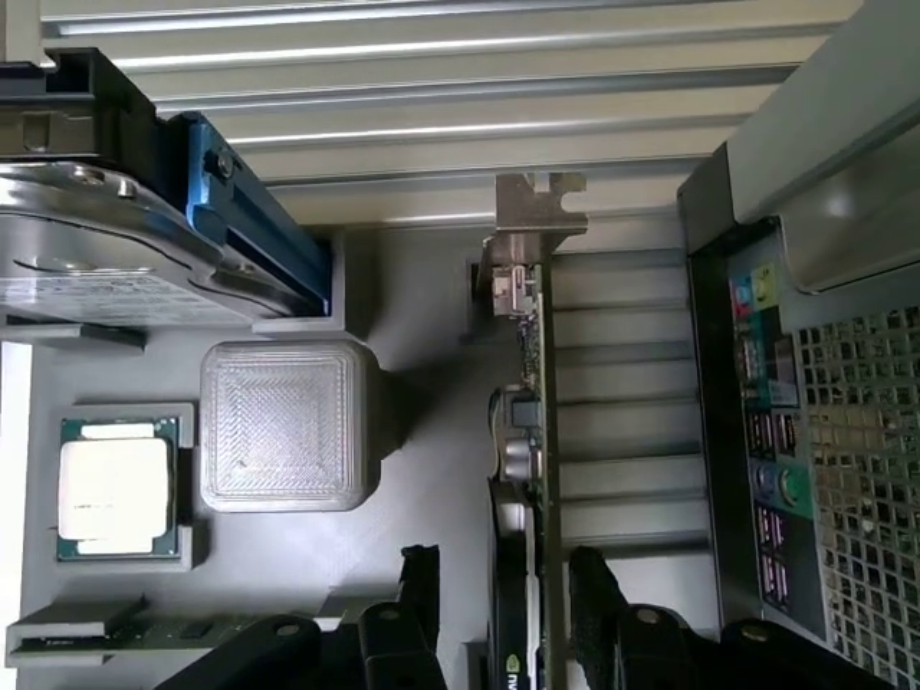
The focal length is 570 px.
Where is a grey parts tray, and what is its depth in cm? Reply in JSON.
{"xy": [419, 304], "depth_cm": 23.8}
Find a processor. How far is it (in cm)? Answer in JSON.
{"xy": [118, 486], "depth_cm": 21.5}
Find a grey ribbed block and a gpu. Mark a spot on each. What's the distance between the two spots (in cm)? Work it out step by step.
Grey ribbed block: at (282, 424), depth ≈ 9.2 cm
Gpu: at (525, 475), depth ≈ 16.0 cm
Difference in the image plane ≈ 5.3 cm
Depth difference = 16.0 − 9.2 = 6.8 cm
Straight-line distance = √(difference in the image plane² + depth difference²) = √(5.3² + 6.8²) = 8.6 cm
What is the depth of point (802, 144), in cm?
15.0
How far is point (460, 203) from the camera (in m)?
0.246
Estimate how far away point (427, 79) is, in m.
0.252
